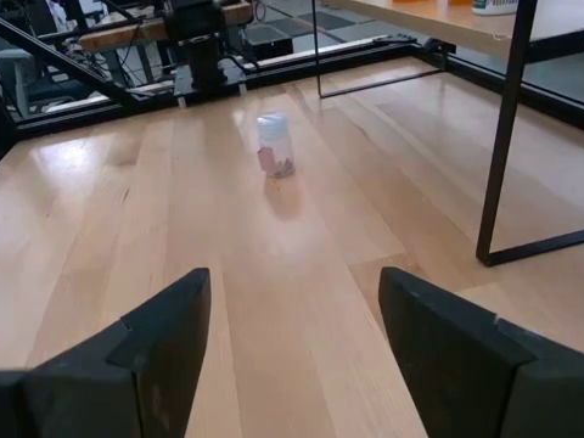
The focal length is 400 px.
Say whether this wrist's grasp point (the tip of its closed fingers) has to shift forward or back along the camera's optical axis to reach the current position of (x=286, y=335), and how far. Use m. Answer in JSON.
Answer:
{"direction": "forward", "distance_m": 0.142}

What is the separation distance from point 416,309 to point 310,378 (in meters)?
0.154

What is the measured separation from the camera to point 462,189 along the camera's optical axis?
363mm

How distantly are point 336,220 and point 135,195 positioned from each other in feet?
0.768

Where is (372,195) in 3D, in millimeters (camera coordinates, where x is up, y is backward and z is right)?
(22, -374, 75)

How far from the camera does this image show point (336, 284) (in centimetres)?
28.4

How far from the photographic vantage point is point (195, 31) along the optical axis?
62.2cm

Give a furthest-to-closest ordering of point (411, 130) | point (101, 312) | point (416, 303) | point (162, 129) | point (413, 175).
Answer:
point (162, 129) → point (411, 130) → point (413, 175) → point (101, 312) → point (416, 303)

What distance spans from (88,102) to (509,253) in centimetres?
69.5

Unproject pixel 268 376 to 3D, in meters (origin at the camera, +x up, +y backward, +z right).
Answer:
(-0.092, -0.229, -0.014)

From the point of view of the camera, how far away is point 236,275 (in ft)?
0.995

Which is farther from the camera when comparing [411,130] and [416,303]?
[411,130]

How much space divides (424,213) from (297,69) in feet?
1.493

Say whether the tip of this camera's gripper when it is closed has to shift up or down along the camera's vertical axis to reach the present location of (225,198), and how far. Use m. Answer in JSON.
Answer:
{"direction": "up", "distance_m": 0.039}

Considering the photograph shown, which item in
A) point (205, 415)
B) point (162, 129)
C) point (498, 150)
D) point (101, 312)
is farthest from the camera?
point (162, 129)

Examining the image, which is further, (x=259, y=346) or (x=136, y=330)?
(x=259, y=346)

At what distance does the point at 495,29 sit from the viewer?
224 millimetres

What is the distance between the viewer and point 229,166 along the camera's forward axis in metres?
0.464

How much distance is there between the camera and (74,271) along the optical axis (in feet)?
1.089

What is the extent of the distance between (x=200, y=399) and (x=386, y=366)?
0.108 m

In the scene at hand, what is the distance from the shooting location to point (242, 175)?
1.443 ft

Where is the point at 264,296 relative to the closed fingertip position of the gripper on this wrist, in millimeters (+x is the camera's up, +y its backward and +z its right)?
(-37, -173, -23)

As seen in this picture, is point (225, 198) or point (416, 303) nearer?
point (416, 303)

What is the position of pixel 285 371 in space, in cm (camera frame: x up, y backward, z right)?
(-8.9, -23.0, -0.4)

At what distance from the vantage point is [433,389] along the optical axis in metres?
0.084

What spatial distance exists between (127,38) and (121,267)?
68.12 inches

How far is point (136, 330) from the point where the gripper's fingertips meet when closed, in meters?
0.052
